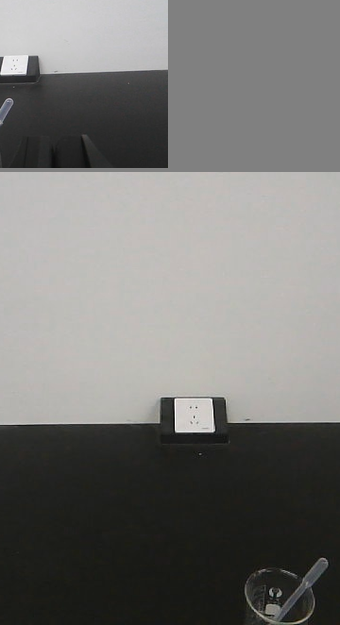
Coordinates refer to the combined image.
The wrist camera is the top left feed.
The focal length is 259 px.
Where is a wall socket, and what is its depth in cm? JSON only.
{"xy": [15, 67], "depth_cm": 84.2}
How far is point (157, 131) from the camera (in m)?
0.498
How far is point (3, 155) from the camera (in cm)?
45.8
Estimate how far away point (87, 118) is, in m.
0.569
